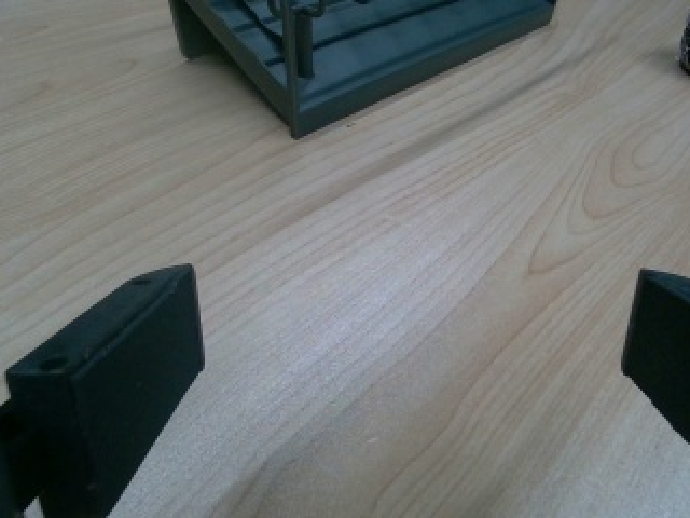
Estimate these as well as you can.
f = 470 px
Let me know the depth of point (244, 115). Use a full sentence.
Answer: The estimated depth of point (244, 115) from the camera is 22.1 centimeters.
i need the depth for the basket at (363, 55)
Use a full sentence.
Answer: The depth of the basket at (363, 55) is 23.1 centimeters.
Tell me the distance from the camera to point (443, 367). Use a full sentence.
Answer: The camera's distance to point (443, 367) comes out to 14.0 centimeters.
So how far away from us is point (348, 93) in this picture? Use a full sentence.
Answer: In camera coordinates, point (348, 93) has a depth of 21.8 centimeters.
